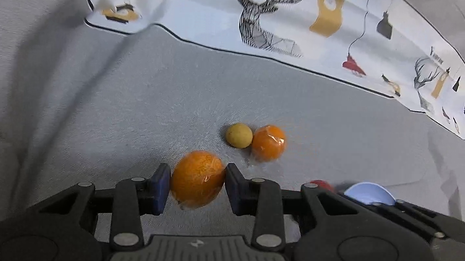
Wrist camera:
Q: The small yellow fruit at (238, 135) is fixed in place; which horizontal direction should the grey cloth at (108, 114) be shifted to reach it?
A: Right
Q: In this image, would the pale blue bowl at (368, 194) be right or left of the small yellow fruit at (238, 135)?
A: Right
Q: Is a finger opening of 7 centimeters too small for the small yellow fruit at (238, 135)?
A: Nope
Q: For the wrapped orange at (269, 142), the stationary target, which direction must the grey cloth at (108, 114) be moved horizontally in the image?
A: Right
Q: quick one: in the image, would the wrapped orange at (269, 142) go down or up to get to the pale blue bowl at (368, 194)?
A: Down
